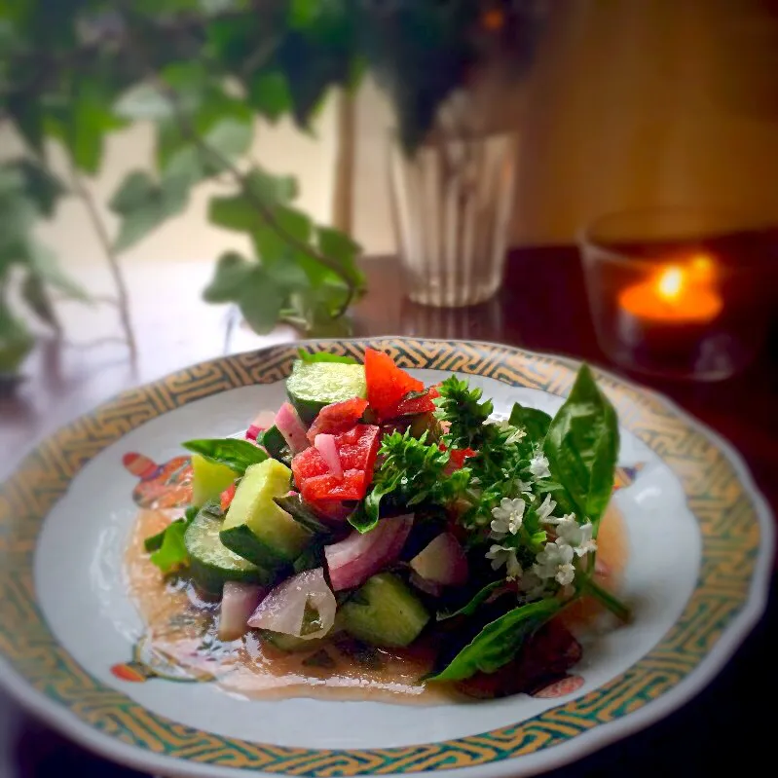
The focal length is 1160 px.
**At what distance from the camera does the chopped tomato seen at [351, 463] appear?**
36.9 cm

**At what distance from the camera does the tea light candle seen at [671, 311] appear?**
45.6 cm

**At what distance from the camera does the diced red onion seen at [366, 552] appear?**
36.1 cm

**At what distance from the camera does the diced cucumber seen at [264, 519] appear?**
37.3 cm

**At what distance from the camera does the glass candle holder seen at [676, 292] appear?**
45.3 cm

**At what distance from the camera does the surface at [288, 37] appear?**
34.5 cm

